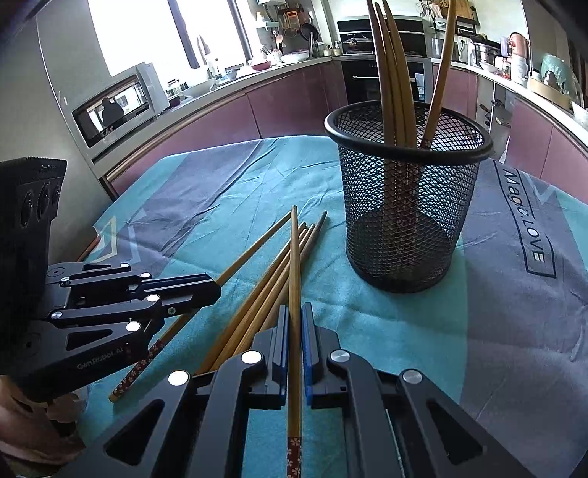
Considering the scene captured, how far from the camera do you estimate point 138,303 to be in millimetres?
105

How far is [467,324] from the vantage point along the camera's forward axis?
110mm

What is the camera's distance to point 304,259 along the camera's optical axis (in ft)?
0.573

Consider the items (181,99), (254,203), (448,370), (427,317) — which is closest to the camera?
(448,370)

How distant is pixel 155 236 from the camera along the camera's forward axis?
0.252 m

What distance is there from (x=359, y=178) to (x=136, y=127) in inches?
36.25

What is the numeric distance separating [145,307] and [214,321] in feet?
0.203

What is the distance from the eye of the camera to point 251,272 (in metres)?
0.181

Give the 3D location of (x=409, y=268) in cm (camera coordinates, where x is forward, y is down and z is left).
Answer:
(12.7, 1.7, -6.9)

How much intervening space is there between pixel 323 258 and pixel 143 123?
91.0 cm

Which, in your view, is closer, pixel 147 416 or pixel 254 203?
pixel 147 416

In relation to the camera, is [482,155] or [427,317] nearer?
[482,155]

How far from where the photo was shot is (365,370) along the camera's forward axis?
0.069m

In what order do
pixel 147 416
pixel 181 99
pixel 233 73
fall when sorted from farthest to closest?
pixel 233 73
pixel 181 99
pixel 147 416

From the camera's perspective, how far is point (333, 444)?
85 millimetres

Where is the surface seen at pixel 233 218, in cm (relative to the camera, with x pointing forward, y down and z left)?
(23.7, -2.2, 6.2)

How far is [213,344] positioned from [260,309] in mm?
43

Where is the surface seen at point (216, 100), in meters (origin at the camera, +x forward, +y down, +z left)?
(0.792, -0.566, 0.310)

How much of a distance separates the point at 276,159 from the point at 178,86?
139.5 cm

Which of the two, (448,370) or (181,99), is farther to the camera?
(181,99)

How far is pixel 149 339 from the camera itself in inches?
3.76

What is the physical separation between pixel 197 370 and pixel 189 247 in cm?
12.8

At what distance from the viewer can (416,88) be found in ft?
5.256
